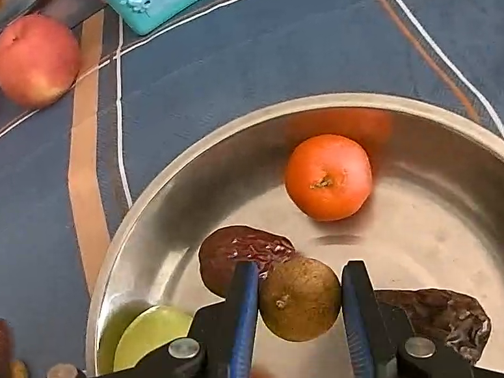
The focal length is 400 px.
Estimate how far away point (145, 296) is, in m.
0.190
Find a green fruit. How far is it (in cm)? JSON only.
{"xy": [161, 324], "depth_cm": 16.7}
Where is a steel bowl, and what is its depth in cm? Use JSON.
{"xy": [461, 212], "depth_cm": 17.6}
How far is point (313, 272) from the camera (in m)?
0.116
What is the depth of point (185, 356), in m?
0.077
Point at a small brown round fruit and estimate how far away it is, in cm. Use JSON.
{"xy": [298, 297], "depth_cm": 11.2}
